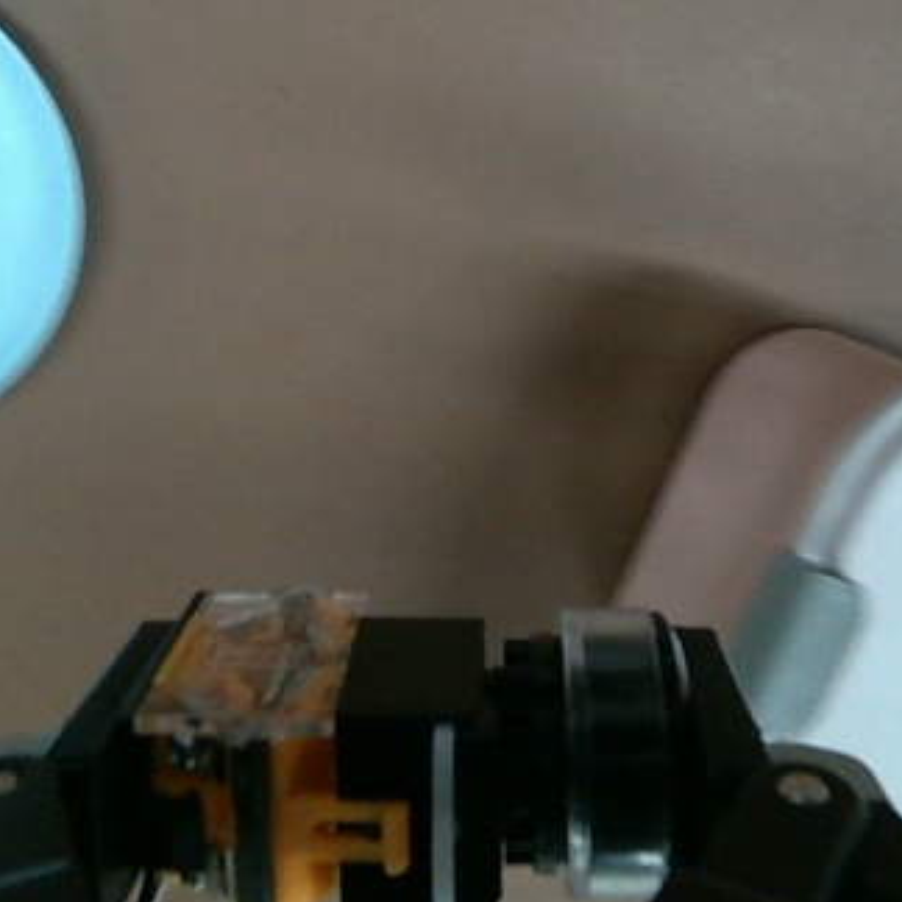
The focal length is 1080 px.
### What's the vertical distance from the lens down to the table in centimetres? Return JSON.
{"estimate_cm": 43.5}

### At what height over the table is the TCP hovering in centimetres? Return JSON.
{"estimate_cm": 29.5}

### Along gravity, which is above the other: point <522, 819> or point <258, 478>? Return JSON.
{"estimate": "point <522, 819>"}

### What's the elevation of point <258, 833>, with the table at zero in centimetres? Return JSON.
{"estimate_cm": 33.1}

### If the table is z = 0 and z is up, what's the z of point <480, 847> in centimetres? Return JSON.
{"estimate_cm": 33.7}

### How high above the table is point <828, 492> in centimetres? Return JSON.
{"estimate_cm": 14.4}

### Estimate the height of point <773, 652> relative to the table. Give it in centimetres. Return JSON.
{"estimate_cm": 15.6}

